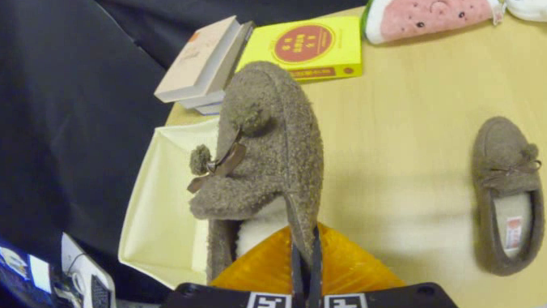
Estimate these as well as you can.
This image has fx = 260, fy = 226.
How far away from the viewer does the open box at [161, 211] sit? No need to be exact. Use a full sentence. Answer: The open box at [161, 211] sits 41 centimeters from the camera.
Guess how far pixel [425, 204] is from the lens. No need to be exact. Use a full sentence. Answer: From where the picture was taken, pixel [425, 204] is about 30 centimeters away.
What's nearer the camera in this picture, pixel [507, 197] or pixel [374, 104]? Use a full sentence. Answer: In this photo, of pixel [507, 197] and pixel [374, 104], the one closer to the camera is pixel [507, 197].
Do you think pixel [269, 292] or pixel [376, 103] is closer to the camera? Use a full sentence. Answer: Between pixel [269, 292] and pixel [376, 103], the one that comes first in depth is pixel [269, 292].
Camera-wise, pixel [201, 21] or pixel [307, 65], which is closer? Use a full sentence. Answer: Of pixel [201, 21] and pixel [307, 65], the camera is closer to pixel [307, 65].
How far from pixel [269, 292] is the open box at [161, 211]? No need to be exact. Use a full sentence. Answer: The open box at [161, 211] and pixel [269, 292] sit about 39 centimeters from each other.
